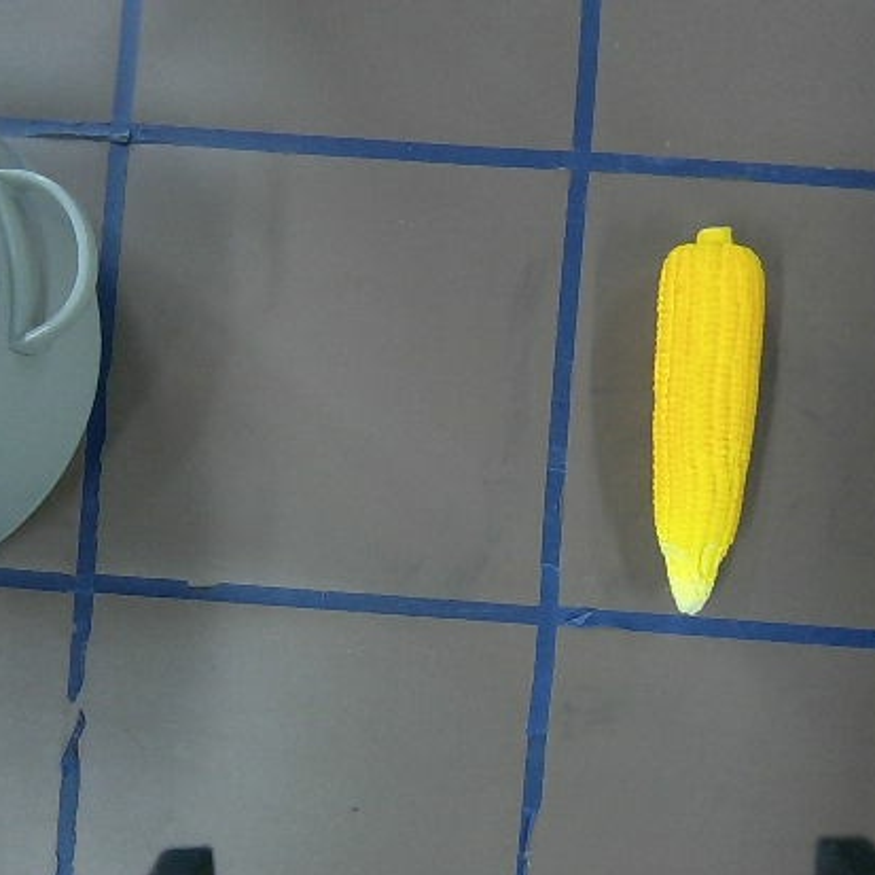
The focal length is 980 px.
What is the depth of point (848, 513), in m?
0.515
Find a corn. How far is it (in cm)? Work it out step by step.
Pixel: (712, 284)
Endpoints: (700, 609), (713, 228)
Apparent size = sqrt((713 - 700)^2 + (609 - 228)^2) = 381 px
True size: about 18.8 cm
Distance from the camera = focal length * true size / apparent size = 980 * 18.8 / 381 = 48.4 cm
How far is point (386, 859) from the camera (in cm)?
52.4
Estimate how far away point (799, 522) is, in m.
0.516
